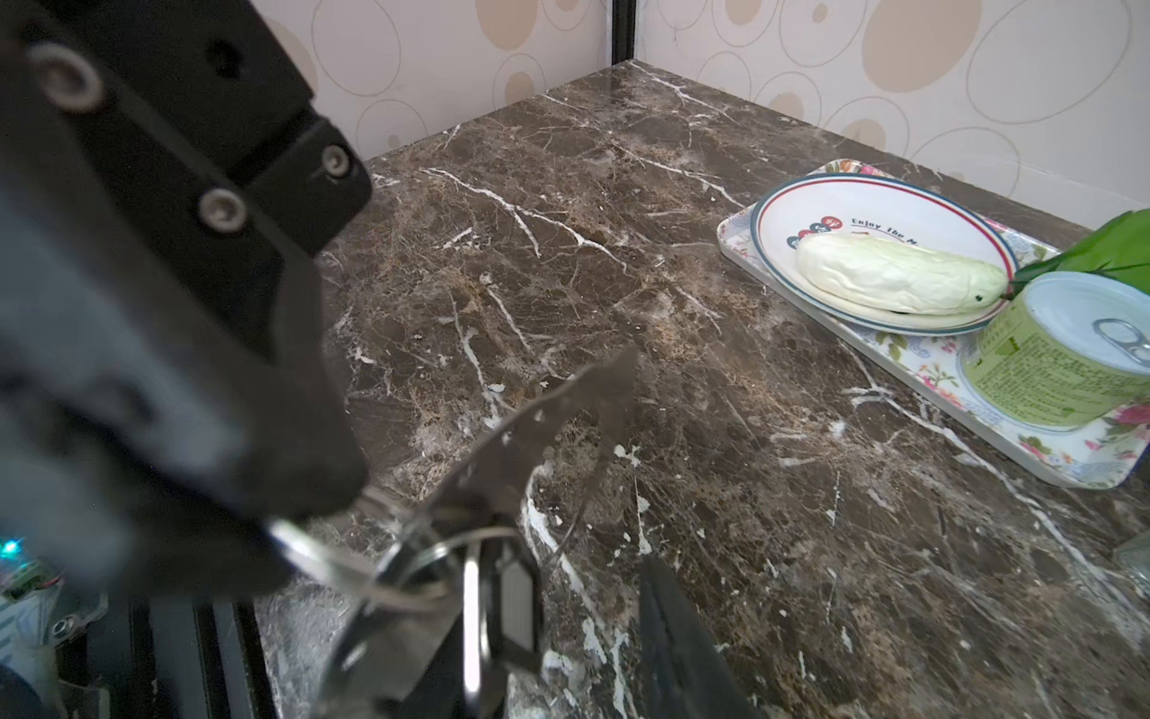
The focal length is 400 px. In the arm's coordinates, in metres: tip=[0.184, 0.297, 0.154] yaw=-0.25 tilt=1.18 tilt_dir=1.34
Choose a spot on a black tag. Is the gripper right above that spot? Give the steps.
Black tag: pixel (514, 601)
Going straight down, the gripper lands at: (587, 659)
Error right in the image ≈ -0.011 m
Error up in the image ≈ -0.005 m (measured parallel to the ground, though from here the point appears above the landing spot)
Image right, in the arm's axes = (cos(yaw), sin(yaw)) = (cos(-0.25), sin(-0.25)) = (0.969, -0.247)
Image up, in the arm's axes = (-sin(yaw), cos(yaw)) = (0.247, 0.969)
Move = error right · image right + error up · image up = -0.011 · (0.969, -0.247) + (-0.005) · (0.247, 0.969) = (-0.012, -0.002) m
Target = tip + move = (0.184, 0.297) + (-0.012, -0.002) = (0.172, 0.295) m
Length of the move = √((-0.012)² + (-0.002)²) = 0.012 m
Lined up (within 0.02 m)? 0.012 < 0.02, so yes
